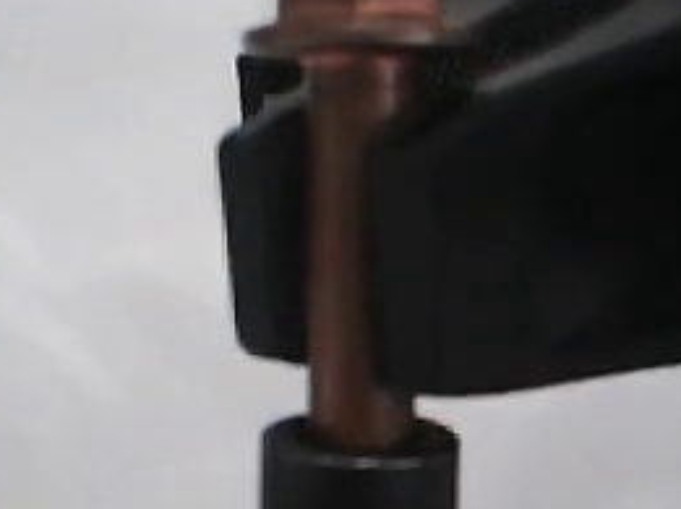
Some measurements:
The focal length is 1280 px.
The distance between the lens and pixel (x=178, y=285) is 0.453 m.
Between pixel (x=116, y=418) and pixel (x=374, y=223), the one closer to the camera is pixel (x=374, y=223).
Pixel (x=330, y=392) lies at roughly 0.110 m from the camera.
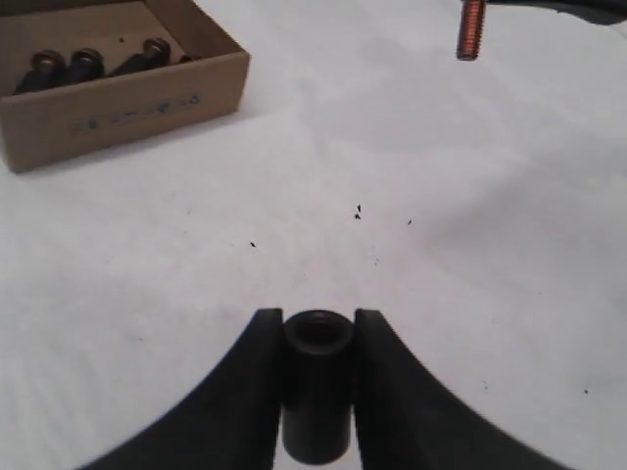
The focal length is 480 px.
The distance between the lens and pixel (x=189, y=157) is 0.329 m.
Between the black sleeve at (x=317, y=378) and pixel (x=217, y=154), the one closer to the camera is the black sleeve at (x=317, y=378).
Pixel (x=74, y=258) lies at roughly 0.260 m from the camera.
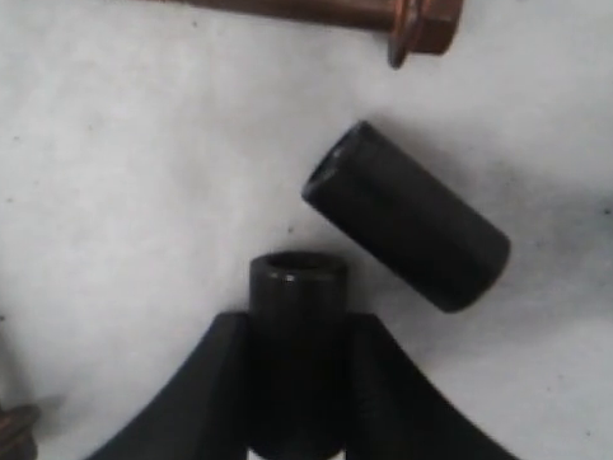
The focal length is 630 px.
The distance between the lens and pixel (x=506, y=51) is 0.112 m.
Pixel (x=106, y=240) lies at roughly 0.115 m from the camera.
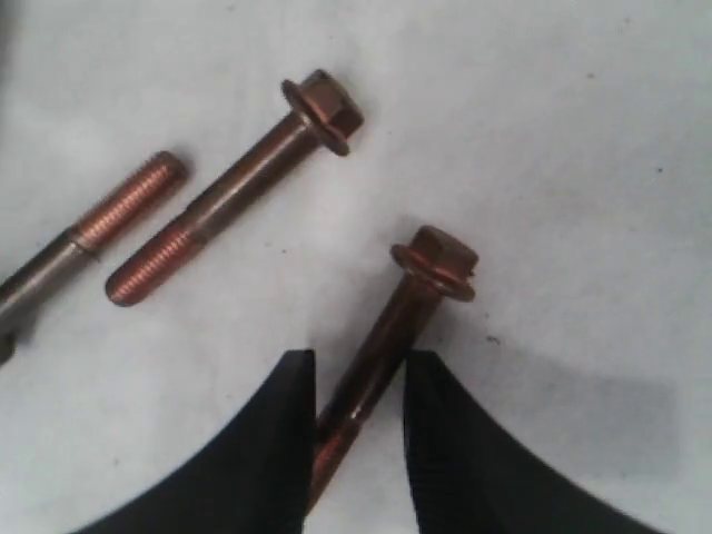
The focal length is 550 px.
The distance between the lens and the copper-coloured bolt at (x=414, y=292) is 0.118 m.
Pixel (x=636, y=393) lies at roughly 0.126 m from the camera.
